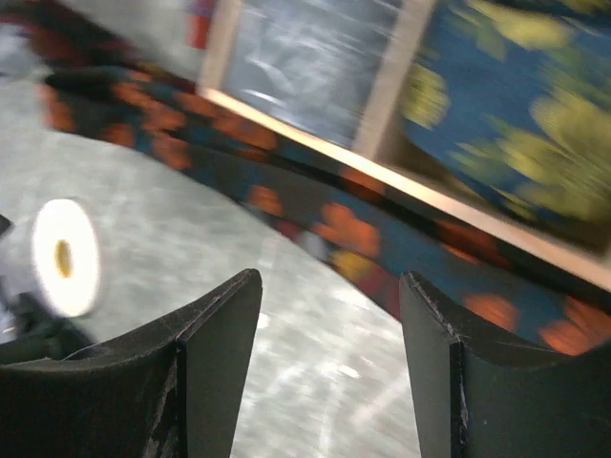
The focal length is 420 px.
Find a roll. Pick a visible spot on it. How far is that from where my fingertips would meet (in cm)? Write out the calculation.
Where the fingertips would meet: at (329, 279), depth ~ 14.9 cm
Roll: at (66, 253), depth ~ 42.0 cm
Forward = object depth - fingertip depth = 42.0 - 14.9 = 27.1 cm
Right of the fingertips ~ -28.0 cm
Down from the fingertips ~ 0.8 cm
Total distance = sqrt(forward**2 + right**2 + down**2) = sqrt(27.1**2 + (-28.0)**2 + 0.8**2) = 39.0 cm
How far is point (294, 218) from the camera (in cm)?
26.0
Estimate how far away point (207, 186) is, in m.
0.296
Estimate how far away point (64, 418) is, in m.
0.051
